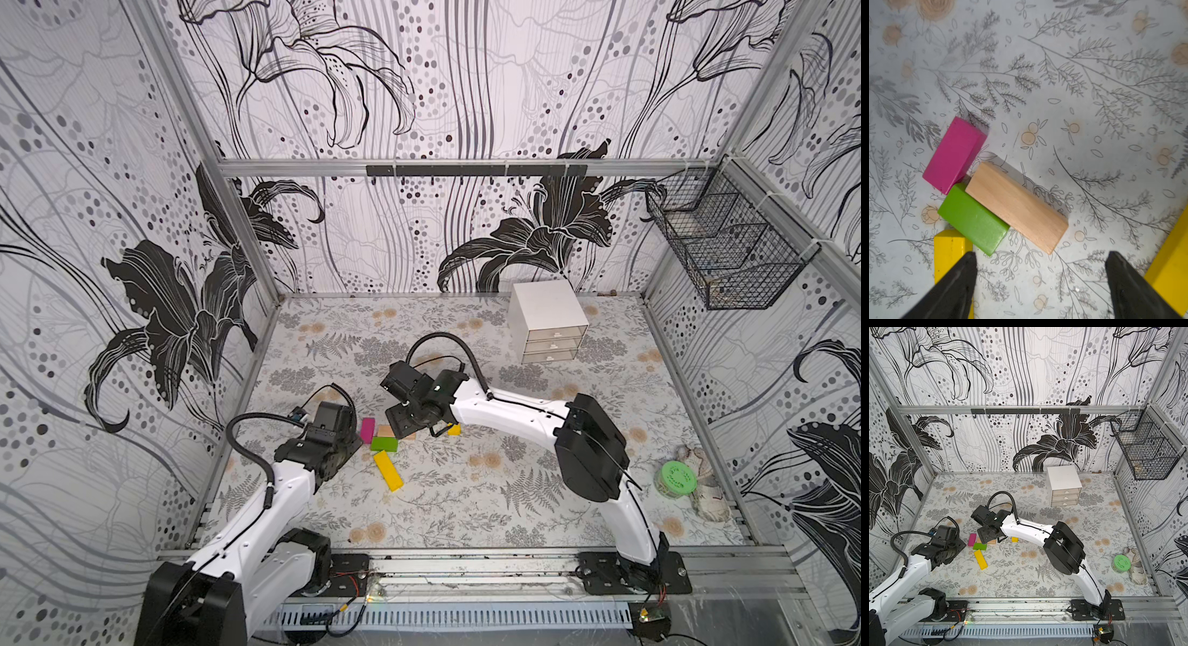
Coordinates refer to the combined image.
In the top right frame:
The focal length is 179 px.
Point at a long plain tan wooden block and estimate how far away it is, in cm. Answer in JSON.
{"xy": [1016, 206], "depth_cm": 15.3}
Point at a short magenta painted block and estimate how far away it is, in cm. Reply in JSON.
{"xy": [954, 156], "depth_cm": 15.8}
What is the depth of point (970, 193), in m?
0.16
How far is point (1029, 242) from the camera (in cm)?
16.5
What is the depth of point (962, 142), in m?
0.16
